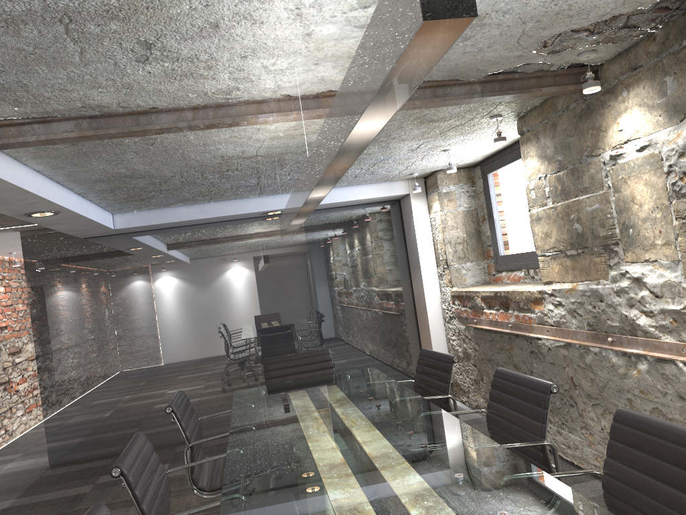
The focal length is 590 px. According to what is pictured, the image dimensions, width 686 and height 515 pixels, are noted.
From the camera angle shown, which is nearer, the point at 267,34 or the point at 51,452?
the point at 267,34

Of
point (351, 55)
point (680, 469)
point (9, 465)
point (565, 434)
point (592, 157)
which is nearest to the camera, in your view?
point (680, 469)

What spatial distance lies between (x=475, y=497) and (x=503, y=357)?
2.93 meters

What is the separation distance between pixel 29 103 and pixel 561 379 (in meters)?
3.13

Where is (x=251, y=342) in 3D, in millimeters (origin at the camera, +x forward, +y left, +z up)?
(5715, 880, -822)

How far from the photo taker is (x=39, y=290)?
544 centimetres

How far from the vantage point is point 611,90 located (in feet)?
9.08

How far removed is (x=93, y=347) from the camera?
216 inches

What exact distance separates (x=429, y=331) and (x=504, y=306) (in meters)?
1.39

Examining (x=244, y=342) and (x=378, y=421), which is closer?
(x=378, y=421)

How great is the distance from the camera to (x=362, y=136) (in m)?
1.31

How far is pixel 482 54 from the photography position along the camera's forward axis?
8.03ft

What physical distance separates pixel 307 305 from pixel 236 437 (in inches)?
129

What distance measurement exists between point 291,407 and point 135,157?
163 cm

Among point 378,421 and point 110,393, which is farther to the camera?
point 110,393

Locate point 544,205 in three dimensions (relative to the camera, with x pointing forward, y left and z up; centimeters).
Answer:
(351, -119, 31)

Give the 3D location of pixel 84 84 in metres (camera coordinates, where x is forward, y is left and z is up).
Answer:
(2.16, 0.94, 0.63)

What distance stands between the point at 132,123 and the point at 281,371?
6.94ft

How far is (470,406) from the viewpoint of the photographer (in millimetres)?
5198

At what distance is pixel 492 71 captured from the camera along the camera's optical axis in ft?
8.81

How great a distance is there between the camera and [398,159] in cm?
454

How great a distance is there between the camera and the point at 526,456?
227 centimetres

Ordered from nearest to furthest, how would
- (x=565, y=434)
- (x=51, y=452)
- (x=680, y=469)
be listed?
(x=680, y=469) < (x=565, y=434) < (x=51, y=452)
